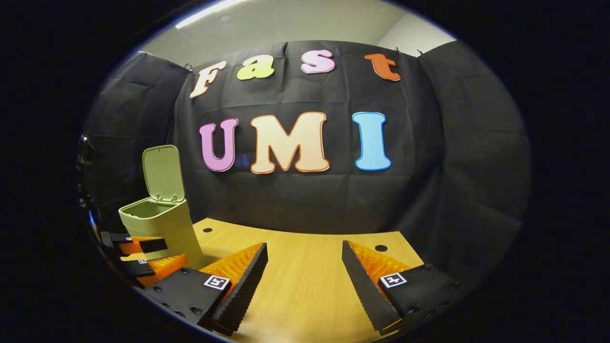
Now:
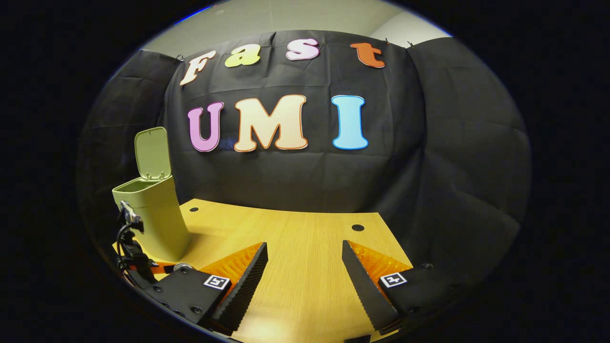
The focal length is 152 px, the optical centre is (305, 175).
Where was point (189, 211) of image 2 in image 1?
[202, 232]
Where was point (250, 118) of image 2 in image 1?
[267, 137]
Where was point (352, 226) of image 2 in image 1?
[376, 247]
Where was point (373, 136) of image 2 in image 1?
[395, 156]
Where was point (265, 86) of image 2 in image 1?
[281, 102]
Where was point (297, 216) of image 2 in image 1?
[318, 239]
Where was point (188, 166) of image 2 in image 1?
[201, 186]
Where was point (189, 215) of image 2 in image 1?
[203, 235]
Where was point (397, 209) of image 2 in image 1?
[417, 227]
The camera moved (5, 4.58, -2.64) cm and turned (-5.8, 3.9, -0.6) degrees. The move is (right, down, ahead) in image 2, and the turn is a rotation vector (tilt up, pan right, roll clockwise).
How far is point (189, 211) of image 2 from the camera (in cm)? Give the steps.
Match in image 1: (202, 232)
Lens distortion: too large to triangulate
Depth by eye ~ 60.3 cm
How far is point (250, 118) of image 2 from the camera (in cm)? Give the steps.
Match in image 1: (267, 137)
Lens distortion: too large to triangulate
Depth by eye ~ 64.6 cm
